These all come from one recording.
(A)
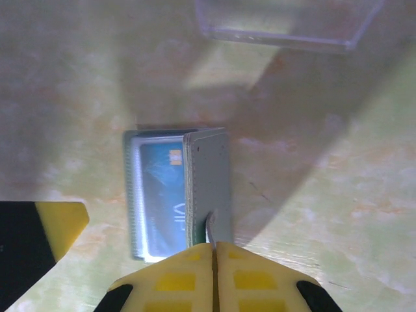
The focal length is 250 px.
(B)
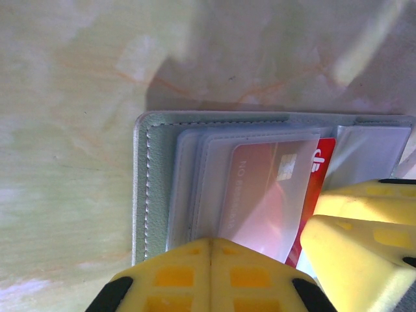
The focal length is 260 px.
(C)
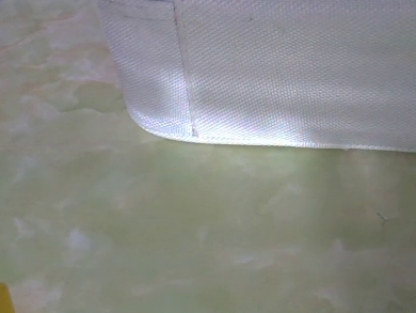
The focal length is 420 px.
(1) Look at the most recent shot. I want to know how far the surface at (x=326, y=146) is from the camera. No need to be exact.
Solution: About 8 inches.
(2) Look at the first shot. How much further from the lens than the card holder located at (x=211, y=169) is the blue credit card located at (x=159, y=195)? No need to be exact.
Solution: Just about 2 inches.
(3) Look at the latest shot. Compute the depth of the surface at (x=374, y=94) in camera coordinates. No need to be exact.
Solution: Somewhere near 7 inches.
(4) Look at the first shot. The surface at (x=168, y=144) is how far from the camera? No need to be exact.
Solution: Close to 7 inches.
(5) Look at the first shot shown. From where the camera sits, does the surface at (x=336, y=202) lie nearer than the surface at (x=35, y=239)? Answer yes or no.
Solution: no
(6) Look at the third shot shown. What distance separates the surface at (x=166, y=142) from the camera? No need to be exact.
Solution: Around 9 inches.
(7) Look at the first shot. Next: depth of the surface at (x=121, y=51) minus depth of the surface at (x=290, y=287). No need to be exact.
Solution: My estimate is 5 inches.
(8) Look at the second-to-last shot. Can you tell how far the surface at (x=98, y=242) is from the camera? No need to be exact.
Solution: Around 3 inches.
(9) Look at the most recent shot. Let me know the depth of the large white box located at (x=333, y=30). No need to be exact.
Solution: Close to 6 inches.
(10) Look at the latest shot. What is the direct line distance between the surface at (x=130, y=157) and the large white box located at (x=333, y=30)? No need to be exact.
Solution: About 5 inches apart.
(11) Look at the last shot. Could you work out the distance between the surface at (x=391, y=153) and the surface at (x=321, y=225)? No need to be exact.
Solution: They're about 2 inches apart.
